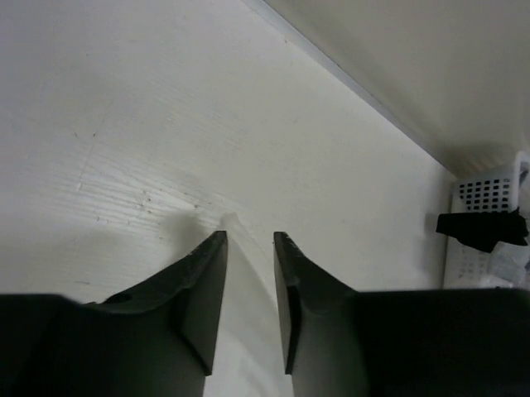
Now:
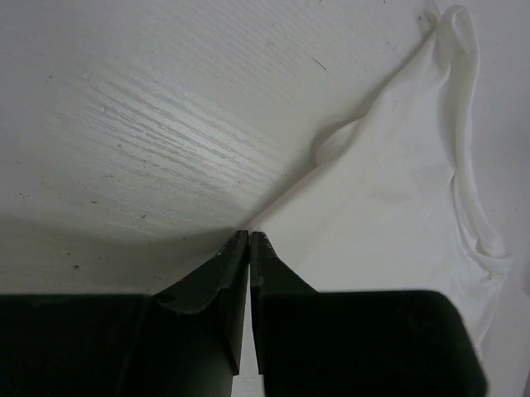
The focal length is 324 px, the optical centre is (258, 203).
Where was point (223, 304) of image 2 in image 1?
on the gripper
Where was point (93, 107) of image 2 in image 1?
out of view
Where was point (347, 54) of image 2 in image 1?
[113, 262]
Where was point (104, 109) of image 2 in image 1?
out of view
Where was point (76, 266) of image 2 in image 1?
out of view
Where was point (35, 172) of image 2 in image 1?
out of view
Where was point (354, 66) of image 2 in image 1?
[122, 268]
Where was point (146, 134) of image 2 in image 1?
out of view
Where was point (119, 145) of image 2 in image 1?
out of view
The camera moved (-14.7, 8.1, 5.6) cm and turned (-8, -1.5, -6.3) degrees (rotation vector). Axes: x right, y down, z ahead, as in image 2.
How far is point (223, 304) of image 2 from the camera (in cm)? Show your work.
Same point in image 1: it moves with the camera, so can't triangulate
Depth ≈ 7.5 cm
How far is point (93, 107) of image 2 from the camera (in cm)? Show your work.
Same point in image 1: out of view, so can't triangulate
Depth ≈ 10.9 cm
